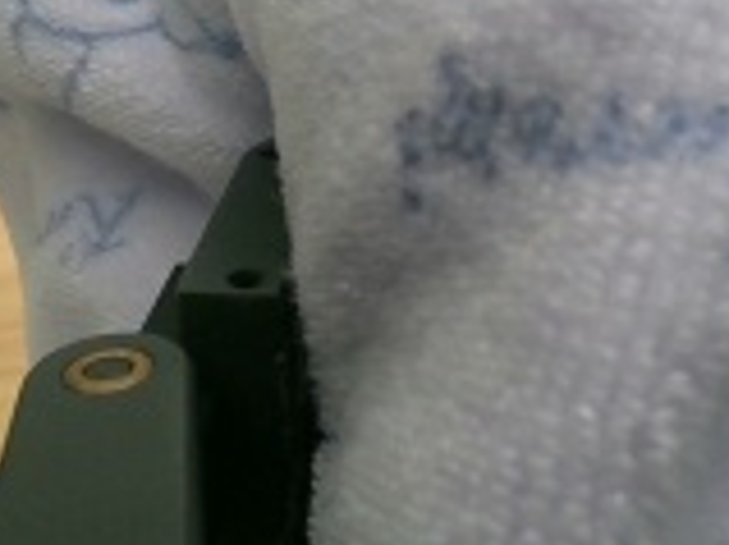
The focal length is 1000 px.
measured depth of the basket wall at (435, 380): Not found.
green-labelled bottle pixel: Not in the image.
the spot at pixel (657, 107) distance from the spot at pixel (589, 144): 0.5 centimeters.
